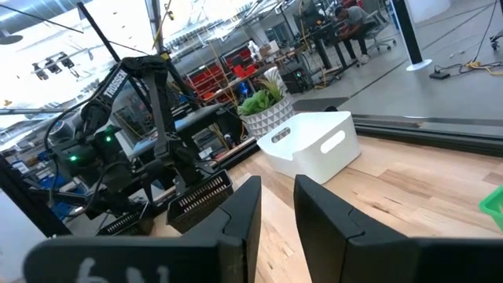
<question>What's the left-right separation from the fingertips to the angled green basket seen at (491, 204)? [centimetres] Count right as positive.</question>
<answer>19.3</answer>
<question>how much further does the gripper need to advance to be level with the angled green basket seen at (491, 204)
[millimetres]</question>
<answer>89</answer>
